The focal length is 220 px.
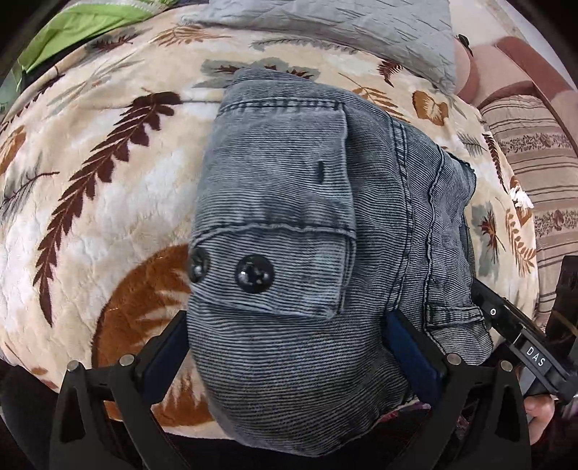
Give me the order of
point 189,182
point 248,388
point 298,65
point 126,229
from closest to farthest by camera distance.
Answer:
point 248,388, point 126,229, point 189,182, point 298,65

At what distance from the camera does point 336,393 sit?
0.077 meters

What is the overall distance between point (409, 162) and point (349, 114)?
47mm

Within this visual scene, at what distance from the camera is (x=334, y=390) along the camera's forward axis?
0.252 feet

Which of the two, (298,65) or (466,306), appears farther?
(298,65)

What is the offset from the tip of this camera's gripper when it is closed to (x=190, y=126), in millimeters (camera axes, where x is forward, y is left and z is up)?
(20, 80, 136)

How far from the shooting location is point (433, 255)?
11.3 cm

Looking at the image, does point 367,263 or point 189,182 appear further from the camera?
point 189,182

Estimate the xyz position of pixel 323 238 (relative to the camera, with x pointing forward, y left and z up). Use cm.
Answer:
(8.3, -1.3, 0.4)

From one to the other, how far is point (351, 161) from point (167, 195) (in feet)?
0.379

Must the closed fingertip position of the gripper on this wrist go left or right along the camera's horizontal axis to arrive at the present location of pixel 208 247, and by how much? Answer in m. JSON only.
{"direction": "left", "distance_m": 0.033}

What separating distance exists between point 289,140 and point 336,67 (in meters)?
0.280

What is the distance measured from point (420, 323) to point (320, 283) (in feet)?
0.246

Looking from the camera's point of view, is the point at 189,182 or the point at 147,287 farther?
the point at 189,182

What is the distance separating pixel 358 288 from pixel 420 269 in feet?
0.152

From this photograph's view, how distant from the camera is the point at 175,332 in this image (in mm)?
86

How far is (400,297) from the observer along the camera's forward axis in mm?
100

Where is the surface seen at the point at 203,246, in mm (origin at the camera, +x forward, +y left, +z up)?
(88, 35, 1)

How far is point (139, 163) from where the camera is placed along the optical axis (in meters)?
0.130

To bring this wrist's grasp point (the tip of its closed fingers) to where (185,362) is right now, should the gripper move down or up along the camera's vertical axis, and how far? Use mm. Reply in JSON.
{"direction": "down", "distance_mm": 31}

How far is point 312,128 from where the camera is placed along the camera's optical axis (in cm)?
10.5

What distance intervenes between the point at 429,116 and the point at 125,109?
44.7 cm

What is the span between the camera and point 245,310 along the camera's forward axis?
0.081 meters

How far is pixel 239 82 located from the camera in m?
0.129

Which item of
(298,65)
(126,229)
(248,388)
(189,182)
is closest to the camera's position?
(248,388)

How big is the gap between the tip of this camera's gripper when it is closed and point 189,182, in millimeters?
104

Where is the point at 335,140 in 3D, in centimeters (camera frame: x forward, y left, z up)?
(10.0, -2.4, 5.4)
